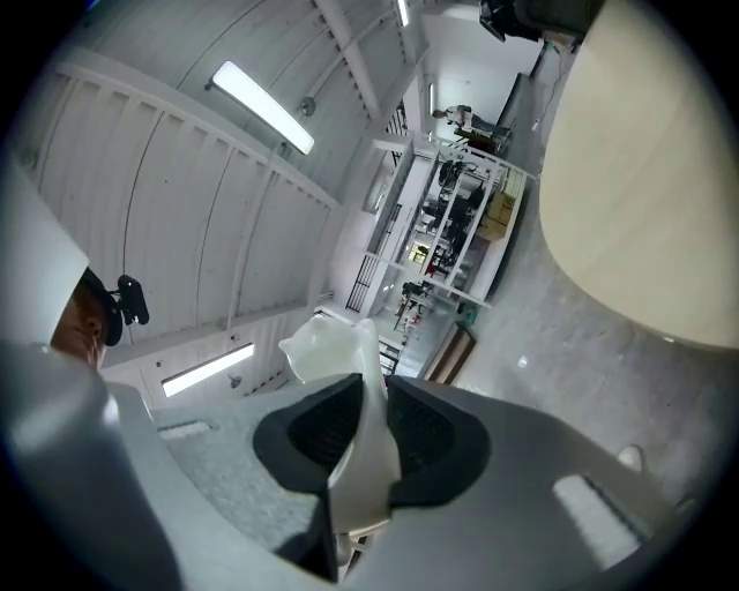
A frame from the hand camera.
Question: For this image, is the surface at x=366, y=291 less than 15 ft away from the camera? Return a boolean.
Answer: False

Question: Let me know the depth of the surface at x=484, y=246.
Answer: 8.3 ft or so.

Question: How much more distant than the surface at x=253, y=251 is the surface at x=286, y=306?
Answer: Roughly 3.1 ft.

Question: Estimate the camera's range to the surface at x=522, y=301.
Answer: Looks like 4.5 ft.

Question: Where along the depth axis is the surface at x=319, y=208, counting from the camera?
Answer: Its depth is about 8.6 ft.

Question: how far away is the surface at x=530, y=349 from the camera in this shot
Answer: Estimated at 3.4 ft.

